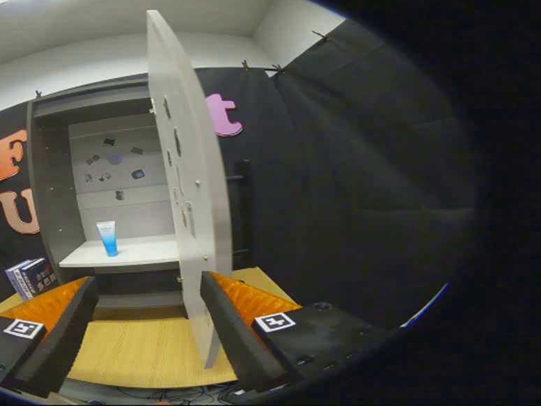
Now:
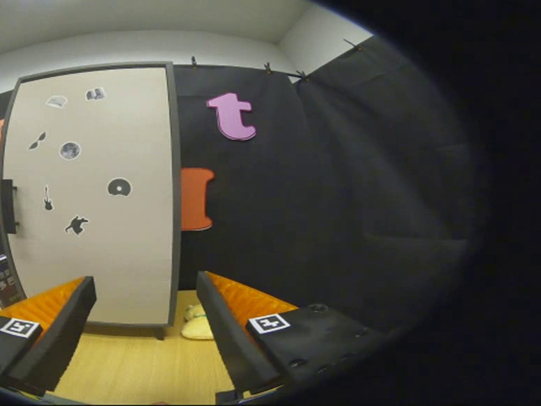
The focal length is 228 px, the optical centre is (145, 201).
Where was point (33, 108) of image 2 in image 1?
moved
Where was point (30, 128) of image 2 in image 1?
moved
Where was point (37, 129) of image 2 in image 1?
moved
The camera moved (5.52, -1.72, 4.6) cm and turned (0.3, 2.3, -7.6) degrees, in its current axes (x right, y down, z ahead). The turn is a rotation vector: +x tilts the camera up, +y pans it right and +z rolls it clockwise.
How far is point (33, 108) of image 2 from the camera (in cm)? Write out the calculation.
Match in image 1: it moved, so can't triangulate
Depth ≈ 37.6 cm
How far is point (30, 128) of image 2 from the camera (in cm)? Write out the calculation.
Match in image 1: it moved, so can't triangulate
Depth ≈ 37.8 cm
